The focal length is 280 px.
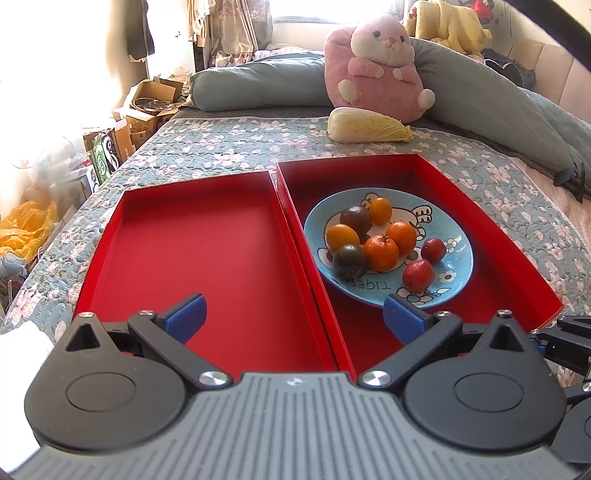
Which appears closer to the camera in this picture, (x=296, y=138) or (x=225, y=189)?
(x=225, y=189)

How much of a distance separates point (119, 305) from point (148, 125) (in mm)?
1806

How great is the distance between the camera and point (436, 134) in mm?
683

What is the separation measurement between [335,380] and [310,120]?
2.438 feet

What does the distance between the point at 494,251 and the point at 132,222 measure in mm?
494

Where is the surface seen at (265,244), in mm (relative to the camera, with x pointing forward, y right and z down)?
(332, -38, 15)

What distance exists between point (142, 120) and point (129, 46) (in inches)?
30.43

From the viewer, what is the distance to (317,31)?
1944 mm

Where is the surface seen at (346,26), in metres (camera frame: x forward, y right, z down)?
(0.680, 0.156, -0.648)

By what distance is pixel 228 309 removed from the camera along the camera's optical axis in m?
0.258

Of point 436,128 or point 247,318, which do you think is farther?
point 436,128

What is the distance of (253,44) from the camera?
188.8cm

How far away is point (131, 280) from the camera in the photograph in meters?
0.276

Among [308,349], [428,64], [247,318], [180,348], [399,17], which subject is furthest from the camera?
[399,17]

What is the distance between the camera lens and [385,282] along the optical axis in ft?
0.933

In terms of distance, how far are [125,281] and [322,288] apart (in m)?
0.227

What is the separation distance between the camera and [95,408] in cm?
3.9

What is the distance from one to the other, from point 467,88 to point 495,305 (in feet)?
2.455

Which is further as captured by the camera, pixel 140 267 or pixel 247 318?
pixel 140 267

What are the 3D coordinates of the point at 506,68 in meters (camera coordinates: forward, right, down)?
(1.081, 1.279, -0.999)

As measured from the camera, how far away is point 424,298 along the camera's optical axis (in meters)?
0.261

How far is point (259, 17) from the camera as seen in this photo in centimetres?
181.2

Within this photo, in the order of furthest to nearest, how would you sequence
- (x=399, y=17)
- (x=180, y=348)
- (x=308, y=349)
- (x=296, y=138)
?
1. (x=399, y=17)
2. (x=296, y=138)
3. (x=308, y=349)
4. (x=180, y=348)
